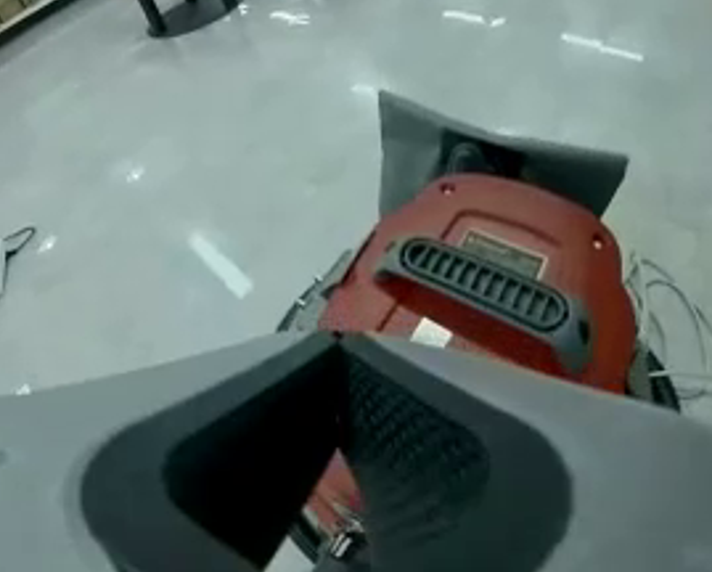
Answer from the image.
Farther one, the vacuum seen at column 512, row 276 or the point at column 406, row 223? The point at column 406, row 223, it's more distant.
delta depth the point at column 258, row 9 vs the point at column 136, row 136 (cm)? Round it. Looks like 38 centimetres.
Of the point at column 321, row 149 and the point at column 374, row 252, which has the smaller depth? The point at column 374, row 252 sits closer.
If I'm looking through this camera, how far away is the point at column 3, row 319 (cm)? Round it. 88 centimetres from the camera.
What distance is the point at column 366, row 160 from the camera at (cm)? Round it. 92 centimetres.
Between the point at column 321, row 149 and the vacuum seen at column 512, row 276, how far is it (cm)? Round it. Just about 83 centimetres.
